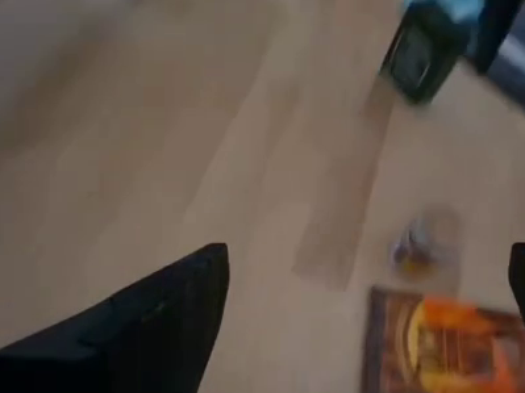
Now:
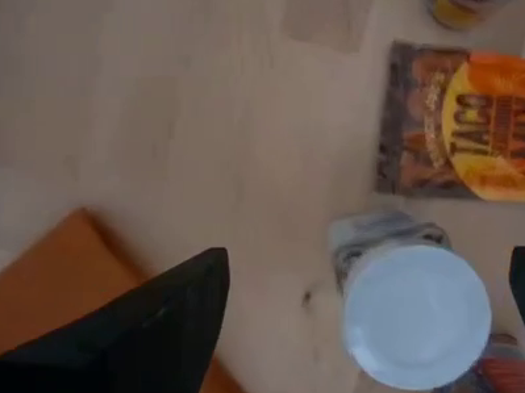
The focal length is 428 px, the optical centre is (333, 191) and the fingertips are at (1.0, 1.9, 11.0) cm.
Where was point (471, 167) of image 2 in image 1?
[434, 381]
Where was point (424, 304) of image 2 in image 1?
out of view
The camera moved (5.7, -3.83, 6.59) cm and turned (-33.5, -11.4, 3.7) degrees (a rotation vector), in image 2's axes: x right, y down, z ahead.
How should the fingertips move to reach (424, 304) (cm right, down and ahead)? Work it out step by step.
Same point in image 1: out of view, so can't triangulate
Depth ≈ 12.5 cm
Right of the camera = (x - centre x) × depth / focal length = (424 - 333) × 12.5 / 428 = 2.7 cm
Down from the camera = (y - centre y) × depth / focal length = (304 - 191) × 12.5 / 428 = 3.3 cm
Offset = (right, down, depth) - fingertips = (2.7, 3.3, 12.5) - (1.0, 1.9, 11.0) = (1.7, 1.4, 1.5) cm
Would the fingertips close on that exact spot? no
